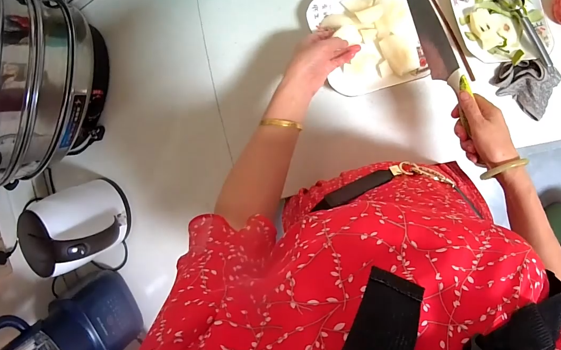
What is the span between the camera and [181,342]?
172mm

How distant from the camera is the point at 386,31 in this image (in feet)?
1.56

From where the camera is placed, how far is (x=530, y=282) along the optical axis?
0.525 feet

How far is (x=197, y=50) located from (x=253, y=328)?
555mm

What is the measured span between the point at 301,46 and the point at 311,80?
0.173 feet

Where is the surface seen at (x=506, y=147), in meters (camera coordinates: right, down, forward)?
(0.253, -0.037, 0.306)

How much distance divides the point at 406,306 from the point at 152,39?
68.3 centimetres

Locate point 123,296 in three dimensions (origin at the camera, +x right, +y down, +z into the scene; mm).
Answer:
(-388, 274, 678)

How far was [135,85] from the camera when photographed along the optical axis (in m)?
0.64

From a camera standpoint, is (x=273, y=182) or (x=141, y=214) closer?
(x=273, y=182)

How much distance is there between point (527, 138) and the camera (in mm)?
475

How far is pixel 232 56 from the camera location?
575 millimetres

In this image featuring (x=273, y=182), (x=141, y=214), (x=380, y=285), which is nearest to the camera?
(x=380, y=285)

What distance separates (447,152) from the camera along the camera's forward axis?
52.9 cm

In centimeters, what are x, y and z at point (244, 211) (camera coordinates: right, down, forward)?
(-4.1, 4.0, 36.7)

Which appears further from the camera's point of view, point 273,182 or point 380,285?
point 273,182

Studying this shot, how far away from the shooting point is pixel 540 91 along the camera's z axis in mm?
427

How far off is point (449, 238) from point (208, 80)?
0.52 metres

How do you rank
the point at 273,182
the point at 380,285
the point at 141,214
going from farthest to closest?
the point at 141,214
the point at 273,182
the point at 380,285

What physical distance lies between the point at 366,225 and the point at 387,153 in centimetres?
36.1

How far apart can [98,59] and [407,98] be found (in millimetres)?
679

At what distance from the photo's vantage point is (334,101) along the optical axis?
0.55 m
